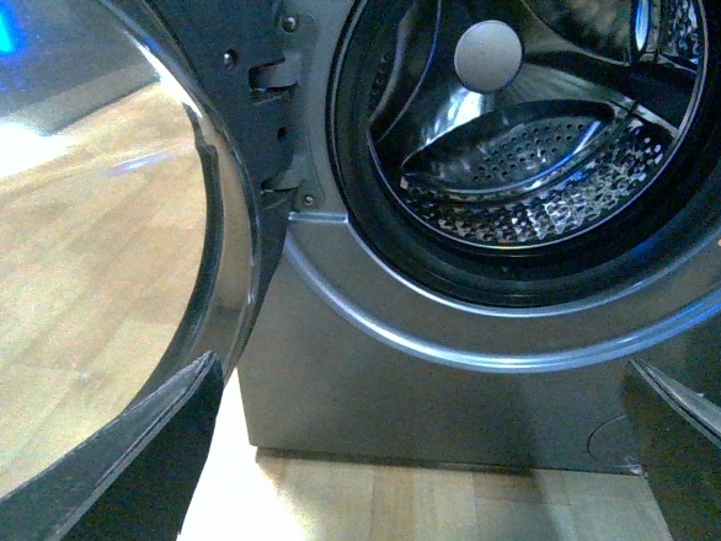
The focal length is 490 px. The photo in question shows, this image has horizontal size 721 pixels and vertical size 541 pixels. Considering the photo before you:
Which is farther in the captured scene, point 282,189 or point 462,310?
point 462,310

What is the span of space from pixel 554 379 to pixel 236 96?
448mm

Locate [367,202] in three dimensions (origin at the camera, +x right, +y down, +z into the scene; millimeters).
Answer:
(7, -64, 466)

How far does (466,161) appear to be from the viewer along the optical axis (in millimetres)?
842

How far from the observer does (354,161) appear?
0.443 metres

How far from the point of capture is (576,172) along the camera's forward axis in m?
0.789

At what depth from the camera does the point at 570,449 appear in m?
0.624

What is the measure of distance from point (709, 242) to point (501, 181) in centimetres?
41.6

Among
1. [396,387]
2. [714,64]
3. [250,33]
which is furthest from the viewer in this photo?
[396,387]

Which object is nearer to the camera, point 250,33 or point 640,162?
point 250,33

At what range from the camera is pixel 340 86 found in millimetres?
401

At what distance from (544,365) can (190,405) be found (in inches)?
19.90

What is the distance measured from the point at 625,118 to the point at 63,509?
0.914 meters

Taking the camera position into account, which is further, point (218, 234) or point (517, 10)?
point (517, 10)

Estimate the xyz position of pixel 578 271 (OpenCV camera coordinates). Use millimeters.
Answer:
(233, 1, 516)

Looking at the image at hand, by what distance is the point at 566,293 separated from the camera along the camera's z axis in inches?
19.96

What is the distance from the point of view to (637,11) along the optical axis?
2.340ft

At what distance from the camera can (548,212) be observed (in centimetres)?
69.2

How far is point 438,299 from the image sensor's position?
0.507 meters

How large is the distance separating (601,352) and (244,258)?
0.399 metres

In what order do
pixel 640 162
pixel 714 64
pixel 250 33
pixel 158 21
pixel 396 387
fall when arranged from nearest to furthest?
pixel 158 21, pixel 250 33, pixel 714 64, pixel 396 387, pixel 640 162

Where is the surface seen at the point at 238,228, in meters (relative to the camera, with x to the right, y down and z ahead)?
(-0.078, -0.027, 0.316)

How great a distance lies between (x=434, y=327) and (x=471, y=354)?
0.181ft
